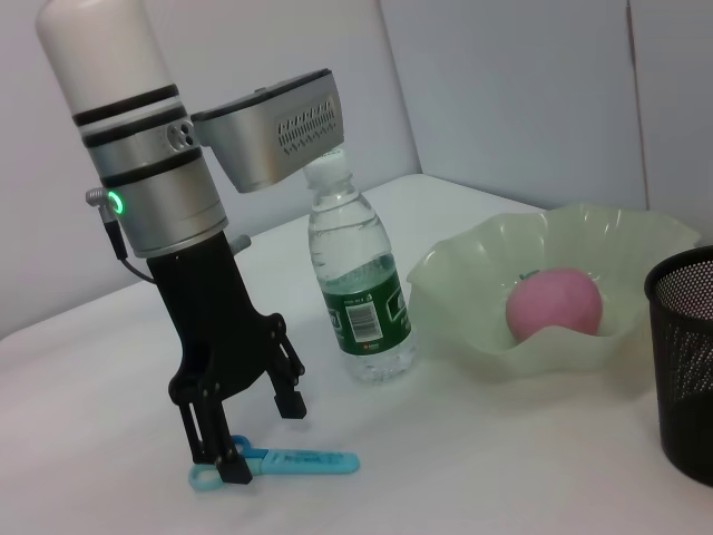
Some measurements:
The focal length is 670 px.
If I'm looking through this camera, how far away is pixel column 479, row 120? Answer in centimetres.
80.2 cm, roughly.

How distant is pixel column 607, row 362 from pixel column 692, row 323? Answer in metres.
0.159 m or so.

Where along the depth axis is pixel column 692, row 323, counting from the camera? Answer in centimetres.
I'd say 31.9 cm.

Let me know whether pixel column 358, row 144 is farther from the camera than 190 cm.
no

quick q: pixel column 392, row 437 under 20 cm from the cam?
no

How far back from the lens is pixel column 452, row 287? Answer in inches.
Depth: 22.3 in.

